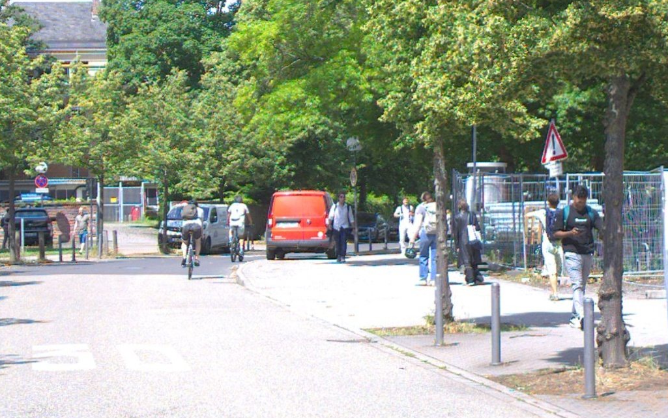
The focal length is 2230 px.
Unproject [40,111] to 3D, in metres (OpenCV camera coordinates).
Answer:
(-7.68, -2.52, 58.14)

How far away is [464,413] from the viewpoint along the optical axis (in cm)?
1723

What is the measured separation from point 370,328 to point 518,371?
7506 mm

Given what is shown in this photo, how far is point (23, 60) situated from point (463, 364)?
4301 centimetres

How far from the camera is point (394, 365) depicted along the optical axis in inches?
886

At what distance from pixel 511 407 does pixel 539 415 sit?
2.25 ft

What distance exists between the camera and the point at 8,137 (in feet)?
193

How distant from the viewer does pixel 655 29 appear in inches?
720

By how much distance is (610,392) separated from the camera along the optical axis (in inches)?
705

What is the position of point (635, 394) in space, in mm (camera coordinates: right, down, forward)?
(2487, 1521, 18502)

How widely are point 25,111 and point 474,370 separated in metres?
37.8

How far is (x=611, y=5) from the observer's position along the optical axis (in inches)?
705

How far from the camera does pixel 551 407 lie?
58.5 ft

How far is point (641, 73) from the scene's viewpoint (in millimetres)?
18133

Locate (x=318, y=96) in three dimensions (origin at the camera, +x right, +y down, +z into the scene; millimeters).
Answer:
(-479, -3396, 67946)

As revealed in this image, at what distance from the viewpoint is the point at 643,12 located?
17.6 metres
